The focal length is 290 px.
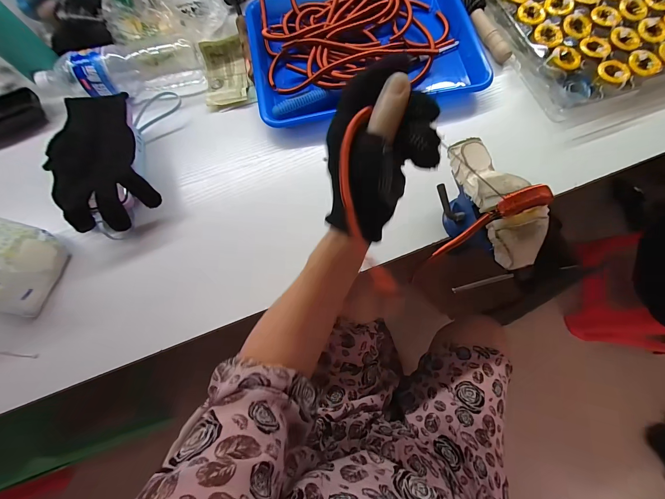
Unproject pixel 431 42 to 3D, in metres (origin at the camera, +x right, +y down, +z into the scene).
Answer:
(0.149, -0.313, 0.431)

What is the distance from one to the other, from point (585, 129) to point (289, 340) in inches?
19.33

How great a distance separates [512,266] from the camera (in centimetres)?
28.7

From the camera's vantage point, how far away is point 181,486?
165 mm

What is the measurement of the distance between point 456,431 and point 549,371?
85.7cm

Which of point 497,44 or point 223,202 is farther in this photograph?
point 223,202

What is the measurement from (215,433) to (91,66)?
507mm

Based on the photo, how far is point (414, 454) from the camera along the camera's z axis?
393 millimetres

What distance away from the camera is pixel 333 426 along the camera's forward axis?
0.397 metres

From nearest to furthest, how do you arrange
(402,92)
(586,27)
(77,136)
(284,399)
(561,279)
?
(402,92) < (284,399) < (77,136) < (586,27) < (561,279)

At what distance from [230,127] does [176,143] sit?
0.116m

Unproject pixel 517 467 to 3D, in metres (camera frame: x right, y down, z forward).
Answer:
(0.637, 0.749, 0.980)

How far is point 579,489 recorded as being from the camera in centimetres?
92.4

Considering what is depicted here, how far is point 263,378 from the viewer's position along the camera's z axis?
253 mm

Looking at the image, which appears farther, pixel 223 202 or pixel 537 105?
pixel 223 202

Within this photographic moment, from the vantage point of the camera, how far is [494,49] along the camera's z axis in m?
0.432

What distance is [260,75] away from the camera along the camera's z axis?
0.424m

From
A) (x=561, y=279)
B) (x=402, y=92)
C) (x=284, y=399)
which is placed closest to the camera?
(x=402, y=92)

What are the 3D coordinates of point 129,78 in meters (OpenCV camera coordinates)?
(-0.311, -0.262, 0.438)

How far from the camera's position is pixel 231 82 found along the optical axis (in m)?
0.452

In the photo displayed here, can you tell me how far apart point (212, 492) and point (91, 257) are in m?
0.363

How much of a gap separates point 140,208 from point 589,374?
56.61 inches
